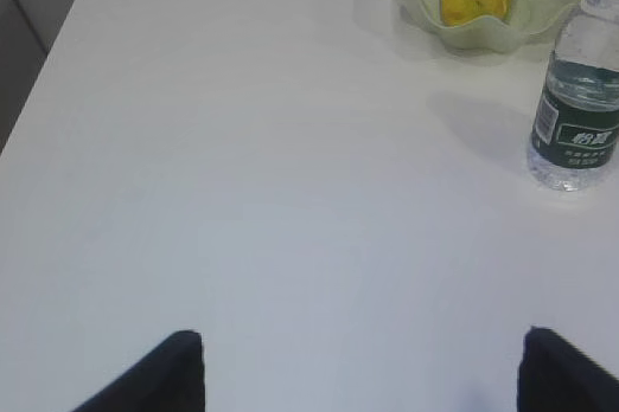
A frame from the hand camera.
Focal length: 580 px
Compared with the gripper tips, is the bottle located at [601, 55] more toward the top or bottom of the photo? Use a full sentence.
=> The bottle located at [601, 55] is closer to the top edge than the gripper tips.
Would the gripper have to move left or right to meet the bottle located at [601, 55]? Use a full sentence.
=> To center on the bottle located at [601, 55], the arm must translate right.
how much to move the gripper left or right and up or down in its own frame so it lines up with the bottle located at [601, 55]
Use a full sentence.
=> The in-plane displacement from the gripper axis to the bottle located at [601, 55] amounts to 14.6 cm to the right and 3.9 cm up.
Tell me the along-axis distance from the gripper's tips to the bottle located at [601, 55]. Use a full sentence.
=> Counting only the direction the gripper points, the bottle located at [601, 55] is ahead of the jaw tips by 26.2 cm.
